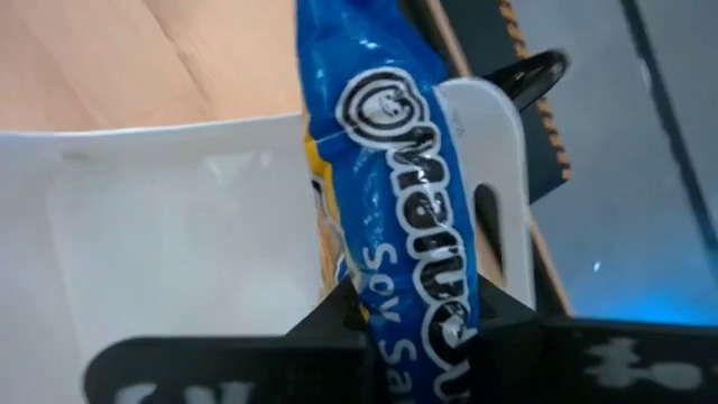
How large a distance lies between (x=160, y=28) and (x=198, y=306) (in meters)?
0.13

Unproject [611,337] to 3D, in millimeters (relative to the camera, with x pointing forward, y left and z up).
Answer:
(34, -24, -13)

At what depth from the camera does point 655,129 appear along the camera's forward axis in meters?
1.20

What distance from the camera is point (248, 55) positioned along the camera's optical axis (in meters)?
0.18

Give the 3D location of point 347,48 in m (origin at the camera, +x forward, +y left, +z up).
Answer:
(0.063, 0.002, 0.026)

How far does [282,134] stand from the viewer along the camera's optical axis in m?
0.18

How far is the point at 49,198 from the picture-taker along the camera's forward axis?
0.531 feet

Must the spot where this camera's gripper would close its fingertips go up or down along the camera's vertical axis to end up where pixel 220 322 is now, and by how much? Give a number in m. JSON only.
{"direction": "down", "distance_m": 0.044}

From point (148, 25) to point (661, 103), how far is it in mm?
1539

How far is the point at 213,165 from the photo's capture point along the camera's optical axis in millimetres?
178

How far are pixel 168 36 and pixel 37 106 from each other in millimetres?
63

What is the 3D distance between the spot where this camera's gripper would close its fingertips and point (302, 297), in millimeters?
101

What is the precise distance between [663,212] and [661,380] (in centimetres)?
156.5

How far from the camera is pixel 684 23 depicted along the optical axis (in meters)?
1.20

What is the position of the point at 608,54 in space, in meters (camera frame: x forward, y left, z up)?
(1.114, -0.769, 0.450)

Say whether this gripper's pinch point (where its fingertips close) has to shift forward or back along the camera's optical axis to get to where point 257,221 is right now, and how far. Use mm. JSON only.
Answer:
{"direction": "forward", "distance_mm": 77}

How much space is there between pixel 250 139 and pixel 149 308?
3.76 inches

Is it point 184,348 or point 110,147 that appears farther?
point 110,147

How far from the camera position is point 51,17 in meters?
0.16

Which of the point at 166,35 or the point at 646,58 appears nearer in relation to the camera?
the point at 166,35

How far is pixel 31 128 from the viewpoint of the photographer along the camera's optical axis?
0.16 meters

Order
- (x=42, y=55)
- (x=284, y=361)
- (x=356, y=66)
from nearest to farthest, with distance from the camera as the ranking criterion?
1. (x=284, y=361)
2. (x=356, y=66)
3. (x=42, y=55)

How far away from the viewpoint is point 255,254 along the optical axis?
18.7 centimetres

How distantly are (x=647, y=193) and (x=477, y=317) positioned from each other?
1.48 metres

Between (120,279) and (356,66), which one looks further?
(120,279)

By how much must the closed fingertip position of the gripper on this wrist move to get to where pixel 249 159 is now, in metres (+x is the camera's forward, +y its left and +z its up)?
(0.073, 0.065, 0.039)

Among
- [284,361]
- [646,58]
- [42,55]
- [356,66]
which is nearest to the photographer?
[284,361]
